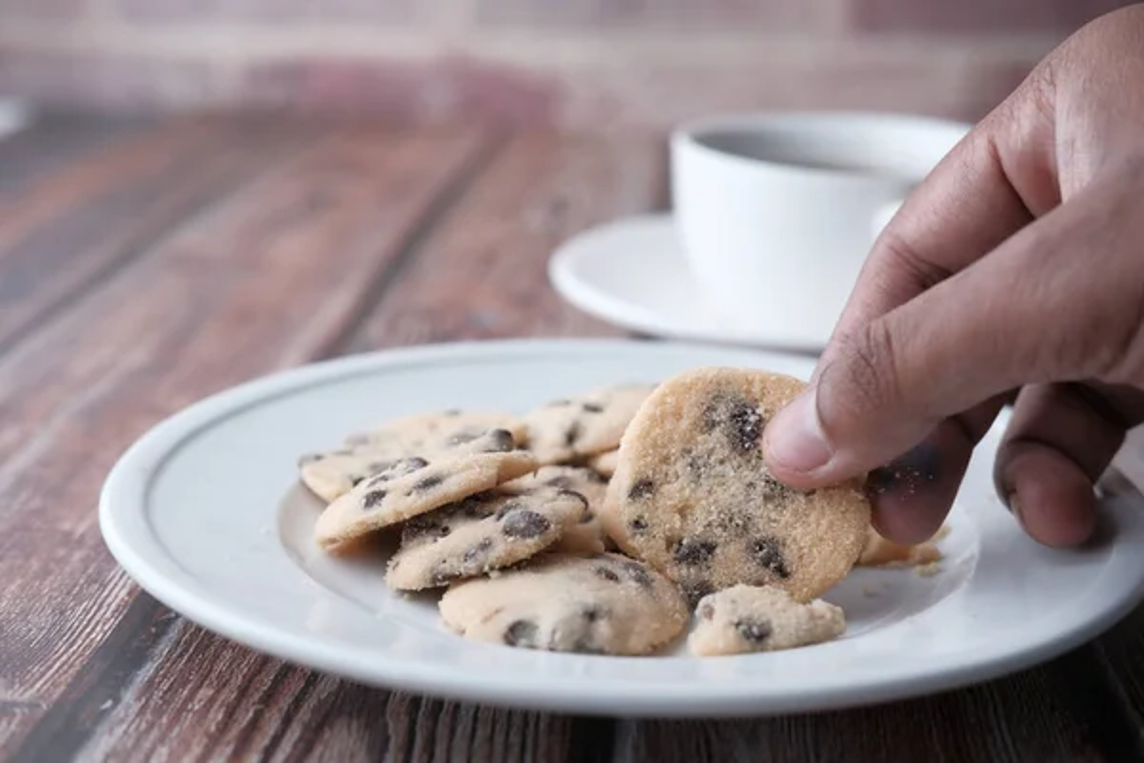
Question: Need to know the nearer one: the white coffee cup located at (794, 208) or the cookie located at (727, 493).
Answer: cookie

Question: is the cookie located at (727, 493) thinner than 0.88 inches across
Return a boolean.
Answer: False

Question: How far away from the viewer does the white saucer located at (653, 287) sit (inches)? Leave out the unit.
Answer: 27.0

